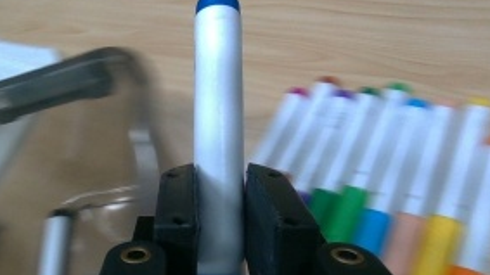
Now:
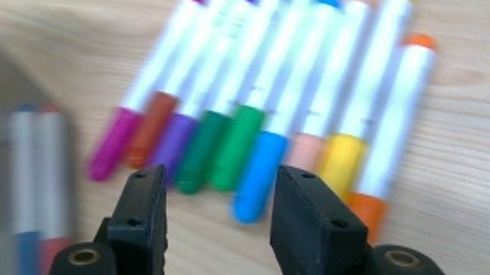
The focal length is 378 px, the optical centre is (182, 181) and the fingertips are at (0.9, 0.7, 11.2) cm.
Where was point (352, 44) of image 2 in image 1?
[442, 140]
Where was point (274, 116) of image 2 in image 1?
[378, 197]
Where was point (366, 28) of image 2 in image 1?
[453, 128]
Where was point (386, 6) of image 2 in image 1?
[470, 110]
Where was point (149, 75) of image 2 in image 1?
[264, 153]
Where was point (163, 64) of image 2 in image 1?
[274, 145]
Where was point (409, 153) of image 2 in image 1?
out of view
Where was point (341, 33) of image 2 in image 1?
[432, 131]
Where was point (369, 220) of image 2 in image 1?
out of view
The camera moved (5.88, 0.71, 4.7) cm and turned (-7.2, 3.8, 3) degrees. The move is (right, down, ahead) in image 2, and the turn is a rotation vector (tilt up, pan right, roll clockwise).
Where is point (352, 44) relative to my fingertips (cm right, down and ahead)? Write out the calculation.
Match in image 1: (442, 140)
Lens distortion: small
Corrected for the turn = (442, 140) rotated by (7.2, -3.8, -3) degrees = (409, 81)
Shift in x = 409 − 352 = 57 px
Pixels from centre = 409 − 182 = 227 px
Depth = (focal length × move right − pixels from centre × move ahead) / shift = (378 × 5.88 − 227 × 4.7) / 57 = (2222.64 − 1066.9) / 57 = 1155.74 / 57 = 20.3 cm
Right of the camera = (x − centre x) × depth / focal length = (352 − 182) × 20.3 / 378 = 9.1 cm
Down from the camera = (y − centre y) × depth / focal length = (44 − 181) × 20.3 / 378 = -7.4 cm
Offset = (right, down, depth) − fingertips = (9.1, -7.4, 20.3) − (0.9, 0.7, 11.2) = (8.2, -8.1, 9.1) cm
Would the fingertips close on that exact spot? no
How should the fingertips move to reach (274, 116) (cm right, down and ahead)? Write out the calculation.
Match in image 1: (378, 197)
Lens distortion: small
Corrected for the turn = (378, 197) rotated by (7.2, -3.8, -3) degrees = (347, 140)
Shift in x = 347 − 274 = 73 px
Pixels from centre = 347 − 182 = 165 px
Depth = (focal length × move right − pixels from centre × move ahead) / shift = (378 × 5.88 − 165 × 4.7) / 73 = (2222.64 − 775.5) / 73 = 1447.14 / 73 = 19.8 cm
Right of the camera = (x − centre x) × depth / focal length = (274 − 182) × 19.8 / 378 = 4.8 cm
Down from the camera = (y − centre y) × depth / focal length = (116 − 181) × 19.8 / 378 = -3.4 cm
Offset = (right, down, depth) − fingertips = (4.8, -3.4, 19.8) − (0.9, 0.7, 11.2) = (3.9, -4.1, 8.6) cm
Would the fingertips close on that exact spot? no
